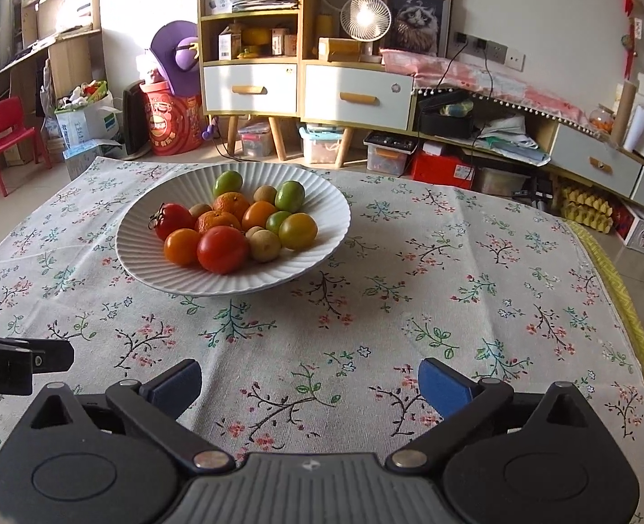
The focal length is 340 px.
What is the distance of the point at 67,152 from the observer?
1133mm

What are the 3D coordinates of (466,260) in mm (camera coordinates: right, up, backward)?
(140, 3, -305)

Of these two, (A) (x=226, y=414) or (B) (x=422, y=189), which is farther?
(B) (x=422, y=189)

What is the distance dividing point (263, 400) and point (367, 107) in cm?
105.7

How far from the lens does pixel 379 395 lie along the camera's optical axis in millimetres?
197

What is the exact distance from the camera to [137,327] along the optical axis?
231 mm

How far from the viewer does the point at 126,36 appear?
1.187 m

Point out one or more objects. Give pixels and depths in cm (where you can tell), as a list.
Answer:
- floral tablecloth (470,292): 27.0 cm
- red stool (5,134)
- white ribbed bowl (141,265): 23.0 cm

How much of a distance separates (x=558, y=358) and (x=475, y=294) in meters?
0.092

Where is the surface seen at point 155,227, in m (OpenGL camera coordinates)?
(-0.141, 0.031, -0.261)

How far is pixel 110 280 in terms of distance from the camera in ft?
0.884

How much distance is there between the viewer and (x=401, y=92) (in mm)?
982

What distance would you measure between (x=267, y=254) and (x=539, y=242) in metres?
0.317

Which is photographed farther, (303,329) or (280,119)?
(280,119)

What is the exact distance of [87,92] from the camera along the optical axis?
3.783 ft

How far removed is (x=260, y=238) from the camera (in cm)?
25.5

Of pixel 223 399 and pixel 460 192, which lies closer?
pixel 223 399
